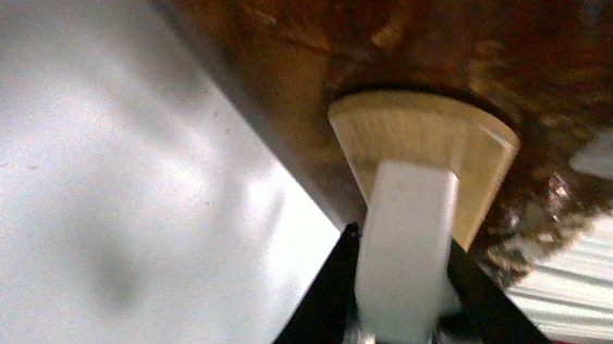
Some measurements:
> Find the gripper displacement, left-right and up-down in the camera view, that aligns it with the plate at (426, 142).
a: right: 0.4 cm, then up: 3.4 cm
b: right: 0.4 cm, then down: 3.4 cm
a: right: 0.4 cm, then up: 3.4 cm
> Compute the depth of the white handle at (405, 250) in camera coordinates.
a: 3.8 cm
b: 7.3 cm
b: 7.3 cm
